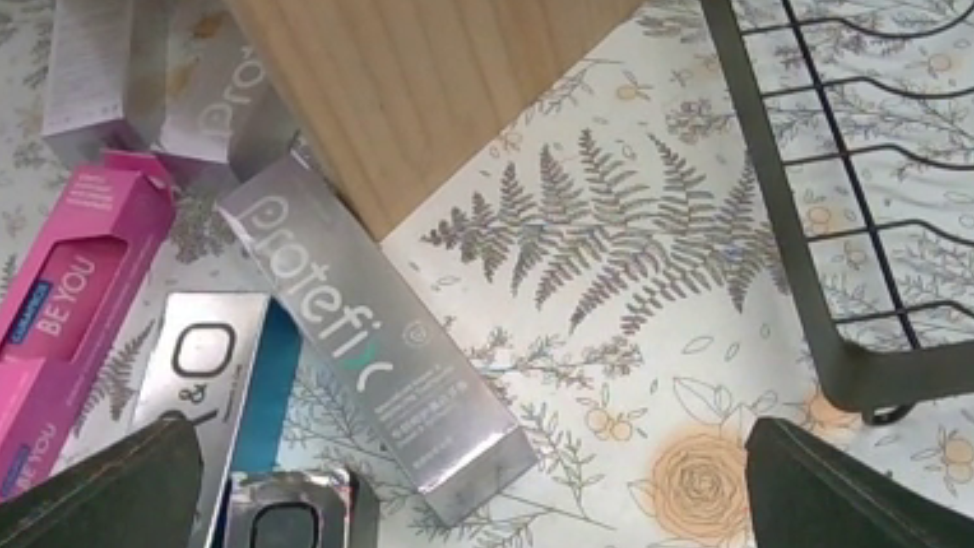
Would the right arm have the shorter reach to the pink box @ (3,429), if arms stood at the photo's left and right edges? Format: JSON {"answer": "no"}
To push the pink box @ (3,429) off the farther of the photo's left and right edges, which side of it do I poke, right or left? Format: JSON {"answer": "left"}
